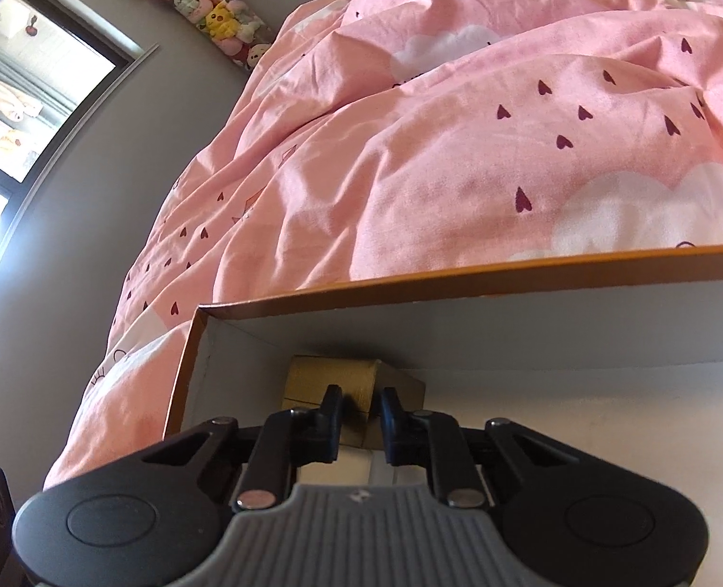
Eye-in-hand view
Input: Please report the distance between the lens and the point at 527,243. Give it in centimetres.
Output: 18.3 centimeters
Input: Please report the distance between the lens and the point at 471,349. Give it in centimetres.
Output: 15.7 centimeters
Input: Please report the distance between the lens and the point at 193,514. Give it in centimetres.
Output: 4.8 centimeters
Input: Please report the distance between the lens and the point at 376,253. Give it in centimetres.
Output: 23.5 centimeters
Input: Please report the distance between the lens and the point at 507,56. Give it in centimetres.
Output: 25.9 centimeters
